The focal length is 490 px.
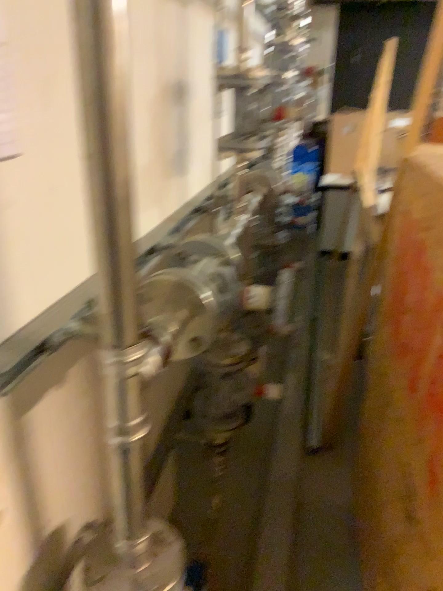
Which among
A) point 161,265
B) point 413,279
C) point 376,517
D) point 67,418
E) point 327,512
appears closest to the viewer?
point 67,418

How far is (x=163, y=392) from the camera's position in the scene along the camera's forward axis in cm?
143

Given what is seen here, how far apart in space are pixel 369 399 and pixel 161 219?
2.70ft

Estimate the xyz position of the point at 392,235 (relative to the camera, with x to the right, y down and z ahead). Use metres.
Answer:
(0.47, -0.15, 1.36)

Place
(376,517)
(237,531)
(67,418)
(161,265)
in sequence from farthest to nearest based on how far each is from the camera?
(237,531) → (376,517) → (161,265) → (67,418)

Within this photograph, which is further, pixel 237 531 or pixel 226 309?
pixel 237 531

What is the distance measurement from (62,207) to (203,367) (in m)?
0.73

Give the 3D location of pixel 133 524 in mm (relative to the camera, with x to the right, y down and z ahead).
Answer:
(-170, 461, 968)

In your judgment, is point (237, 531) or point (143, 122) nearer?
point (143, 122)

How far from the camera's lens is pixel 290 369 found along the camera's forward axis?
2.82m

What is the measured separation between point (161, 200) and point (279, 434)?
4.63 feet

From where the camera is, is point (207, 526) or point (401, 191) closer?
point (401, 191)

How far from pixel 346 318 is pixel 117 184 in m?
1.60

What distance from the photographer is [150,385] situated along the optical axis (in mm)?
1419

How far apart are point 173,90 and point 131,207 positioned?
0.69 meters

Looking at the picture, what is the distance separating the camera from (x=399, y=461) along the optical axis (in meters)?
1.12

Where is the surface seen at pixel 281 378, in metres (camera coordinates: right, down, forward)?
(0.34, 0.50, 2.73)

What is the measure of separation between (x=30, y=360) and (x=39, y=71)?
44cm

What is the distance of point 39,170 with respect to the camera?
30.4 inches

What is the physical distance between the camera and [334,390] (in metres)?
2.39

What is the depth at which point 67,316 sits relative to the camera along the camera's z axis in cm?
82

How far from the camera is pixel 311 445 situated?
7.96 ft

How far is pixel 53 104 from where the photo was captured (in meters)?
0.79
